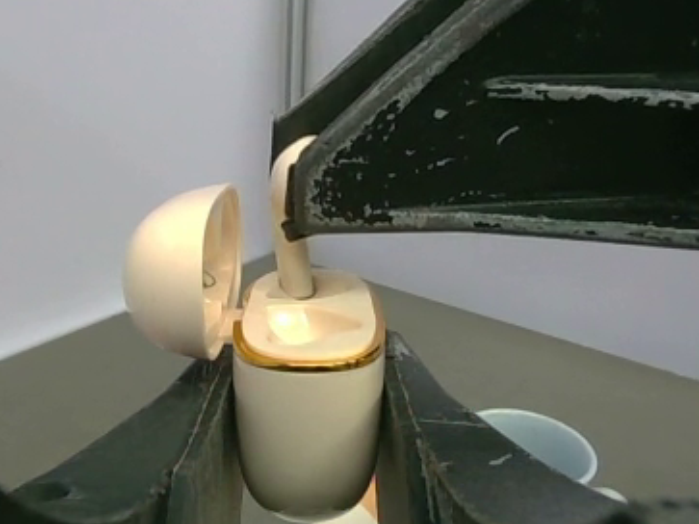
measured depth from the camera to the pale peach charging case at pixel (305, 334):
0.12 metres.
